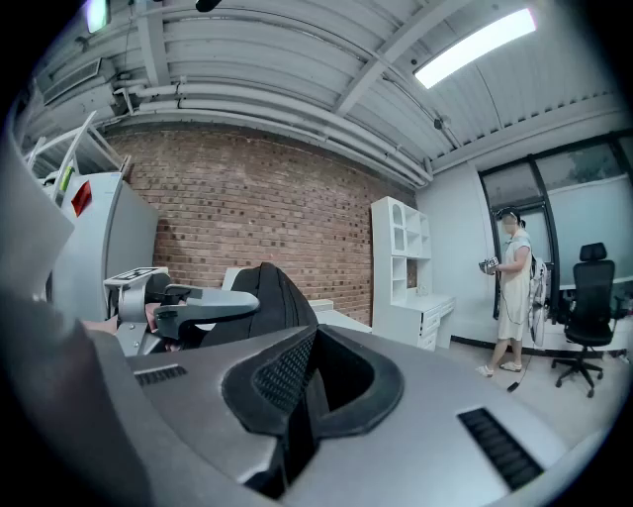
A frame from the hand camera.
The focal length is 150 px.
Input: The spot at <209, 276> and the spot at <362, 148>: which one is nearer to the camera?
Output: the spot at <209, 276>
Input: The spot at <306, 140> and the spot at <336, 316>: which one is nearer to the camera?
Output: the spot at <336, 316>
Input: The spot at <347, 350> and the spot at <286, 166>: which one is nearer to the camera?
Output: the spot at <347, 350>
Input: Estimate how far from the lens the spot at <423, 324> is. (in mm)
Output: 1087mm
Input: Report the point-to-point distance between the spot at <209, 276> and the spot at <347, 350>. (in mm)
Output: 1302mm
